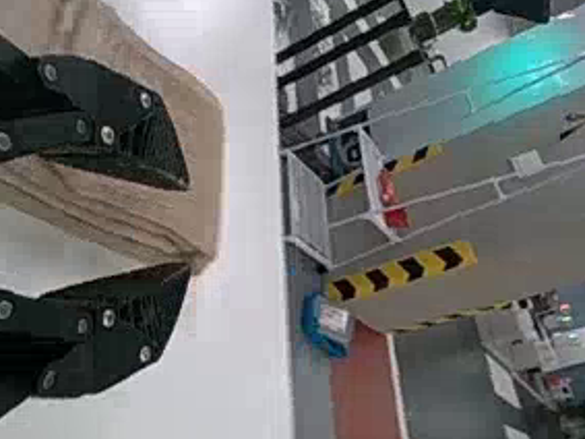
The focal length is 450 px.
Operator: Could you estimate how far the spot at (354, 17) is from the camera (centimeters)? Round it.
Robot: The range from the camera to the spot at (354, 17) is 207cm.
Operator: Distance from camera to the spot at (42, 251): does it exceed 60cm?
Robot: no
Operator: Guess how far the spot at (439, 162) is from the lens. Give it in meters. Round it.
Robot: The camera sees the spot at (439, 162) at a depth of 2.33m.
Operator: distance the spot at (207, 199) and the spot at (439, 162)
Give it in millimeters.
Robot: The distance separating the spot at (207, 199) and the spot at (439, 162) is roughly 2168mm.
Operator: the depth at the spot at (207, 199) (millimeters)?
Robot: Along the camera's viewing axis, the spot at (207, 199) is 361mm out.
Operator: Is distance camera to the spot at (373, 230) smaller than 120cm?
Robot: no
